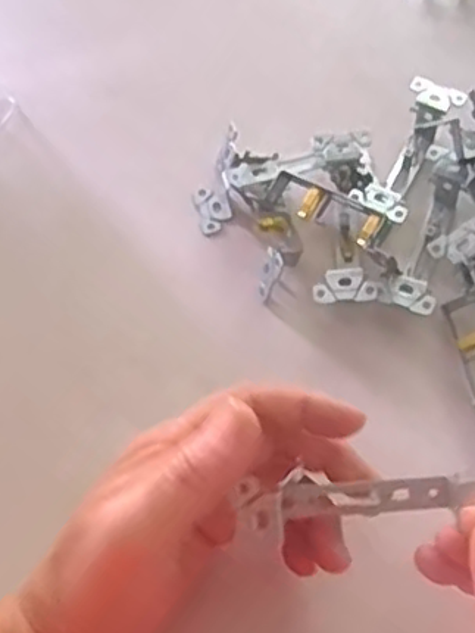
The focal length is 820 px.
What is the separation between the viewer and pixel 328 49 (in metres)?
0.544

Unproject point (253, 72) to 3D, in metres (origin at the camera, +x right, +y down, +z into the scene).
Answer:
(0.011, -0.154, 0.534)

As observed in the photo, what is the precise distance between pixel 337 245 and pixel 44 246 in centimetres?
16.8

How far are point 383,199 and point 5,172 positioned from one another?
0.233 m

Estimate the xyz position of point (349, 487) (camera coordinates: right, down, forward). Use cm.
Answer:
(4.5, 6.9, 32.3)

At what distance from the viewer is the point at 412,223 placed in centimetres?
46.9

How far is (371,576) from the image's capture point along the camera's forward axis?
1.202 ft

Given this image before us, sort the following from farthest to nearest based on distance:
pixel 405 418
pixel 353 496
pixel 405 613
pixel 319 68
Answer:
pixel 319 68, pixel 405 418, pixel 405 613, pixel 353 496

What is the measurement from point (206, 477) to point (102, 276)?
0.208 meters

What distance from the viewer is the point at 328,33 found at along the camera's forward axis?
553mm

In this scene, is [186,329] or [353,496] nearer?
[353,496]

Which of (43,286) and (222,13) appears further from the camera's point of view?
(222,13)

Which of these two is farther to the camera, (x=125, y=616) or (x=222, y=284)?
(x=222, y=284)

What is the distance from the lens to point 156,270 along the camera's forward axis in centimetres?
47.1

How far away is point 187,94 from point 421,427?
0.263 m

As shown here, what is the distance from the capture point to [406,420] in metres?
0.403

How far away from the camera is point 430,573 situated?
12.33 inches

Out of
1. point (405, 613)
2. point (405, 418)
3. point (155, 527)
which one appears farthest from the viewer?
point (405, 418)

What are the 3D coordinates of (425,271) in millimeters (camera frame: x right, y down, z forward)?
(104, -25, 448)

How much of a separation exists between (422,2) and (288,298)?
0.247 m

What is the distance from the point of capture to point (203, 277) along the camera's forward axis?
0.465 m

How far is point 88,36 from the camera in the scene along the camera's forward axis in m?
0.565

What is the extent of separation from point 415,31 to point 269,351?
0.834 feet
